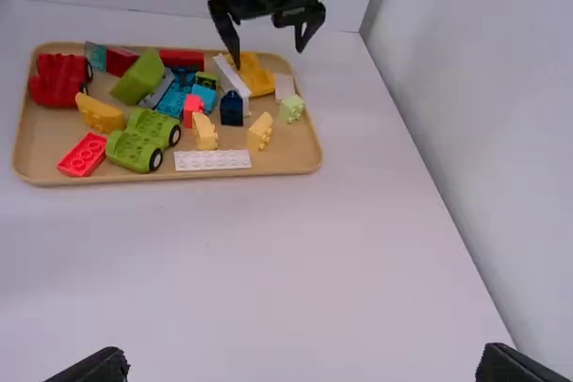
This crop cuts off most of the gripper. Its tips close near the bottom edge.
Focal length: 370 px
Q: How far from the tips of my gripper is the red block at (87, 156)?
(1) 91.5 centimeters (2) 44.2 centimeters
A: (2)
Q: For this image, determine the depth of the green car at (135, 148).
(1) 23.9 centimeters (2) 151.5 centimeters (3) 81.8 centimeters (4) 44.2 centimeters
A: (4)
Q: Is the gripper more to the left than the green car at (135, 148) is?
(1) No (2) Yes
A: (1)
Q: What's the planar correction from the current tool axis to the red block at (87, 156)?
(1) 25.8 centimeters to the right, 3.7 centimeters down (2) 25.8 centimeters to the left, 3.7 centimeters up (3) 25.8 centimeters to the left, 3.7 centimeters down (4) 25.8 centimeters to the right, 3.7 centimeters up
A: (3)
